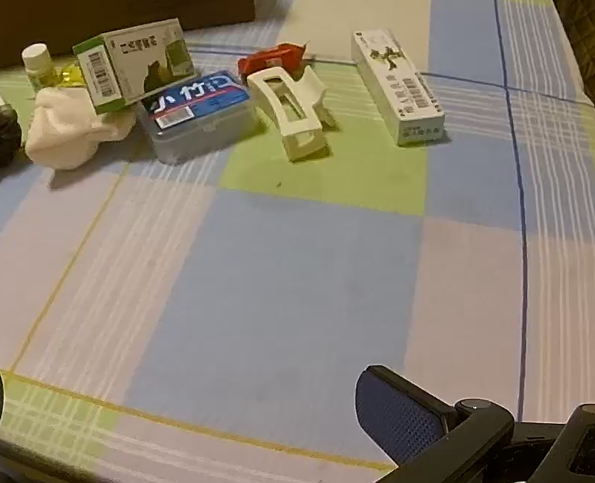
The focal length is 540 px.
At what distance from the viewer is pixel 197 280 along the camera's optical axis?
0.346 meters

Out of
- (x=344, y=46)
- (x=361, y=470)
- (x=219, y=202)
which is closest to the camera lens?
(x=361, y=470)

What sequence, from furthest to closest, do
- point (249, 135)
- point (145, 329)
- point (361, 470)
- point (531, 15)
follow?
1. point (531, 15)
2. point (249, 135)
3. point (145, 329)
4. point (361, 470)

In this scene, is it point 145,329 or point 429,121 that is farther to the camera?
point 429,121

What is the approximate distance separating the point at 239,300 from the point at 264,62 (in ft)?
0.751

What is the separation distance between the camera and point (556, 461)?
0.072m

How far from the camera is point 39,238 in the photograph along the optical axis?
14.40 inches

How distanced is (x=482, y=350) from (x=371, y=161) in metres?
0.167

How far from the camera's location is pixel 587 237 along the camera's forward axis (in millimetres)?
366

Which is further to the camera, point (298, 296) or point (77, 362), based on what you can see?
point (298, 296)

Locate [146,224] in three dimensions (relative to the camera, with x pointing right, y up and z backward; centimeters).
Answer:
(-10.4, 1.2, -37.5)

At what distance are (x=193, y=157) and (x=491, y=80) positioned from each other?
0.283 m

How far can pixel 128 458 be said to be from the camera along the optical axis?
27.1 centimetres

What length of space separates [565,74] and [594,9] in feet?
1.187

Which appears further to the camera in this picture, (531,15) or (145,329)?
(531,15)

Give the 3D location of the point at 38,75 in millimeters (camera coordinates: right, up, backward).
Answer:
(-235, 156, -454)

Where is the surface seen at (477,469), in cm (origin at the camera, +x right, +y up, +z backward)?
(3.0, -3.5, -7.9)

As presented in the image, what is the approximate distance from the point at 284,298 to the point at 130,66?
0.204 meters

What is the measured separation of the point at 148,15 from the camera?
0.505 metres

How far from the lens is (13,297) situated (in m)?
0.333

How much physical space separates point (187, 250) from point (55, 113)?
0.489 ft

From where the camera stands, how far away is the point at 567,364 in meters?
0.306

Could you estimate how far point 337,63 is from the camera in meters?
0.492
